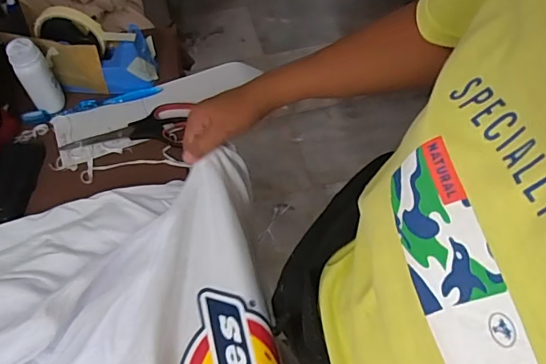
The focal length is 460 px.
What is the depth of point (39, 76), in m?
0.557
